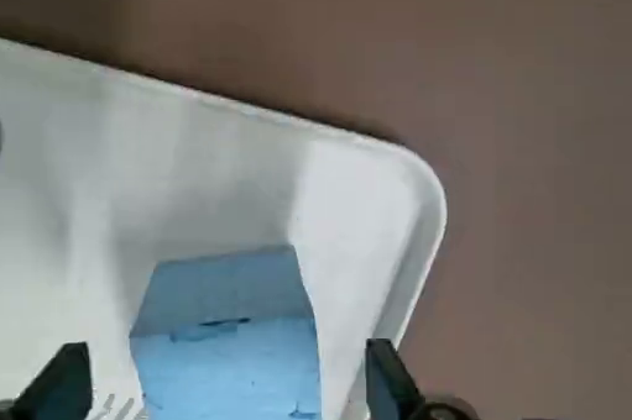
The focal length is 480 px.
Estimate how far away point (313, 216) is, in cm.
20.4
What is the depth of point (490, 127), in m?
0.197
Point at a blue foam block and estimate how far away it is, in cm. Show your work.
Position in the image: (223, 335)
Opposite edges: (140, 378), (316, 355)
Size in the image = √((316 - 140)² + (378 - 355)²) = 177 px
Real size ≈ 5.8 cm
Distance from the camera = focal length · real size / size in the image = 480 · 5.8 / 177 = 15.7 cm
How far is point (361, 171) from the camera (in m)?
0.199
